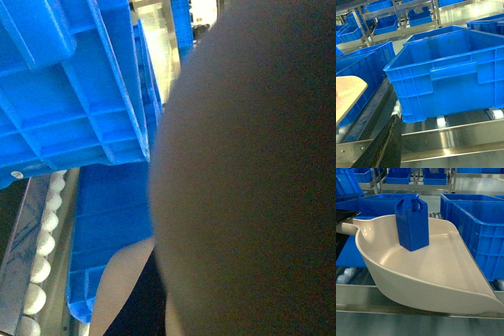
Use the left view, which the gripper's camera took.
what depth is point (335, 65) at 48mm
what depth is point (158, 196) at 67mm
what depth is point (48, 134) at 196mm
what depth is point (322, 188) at 46mm
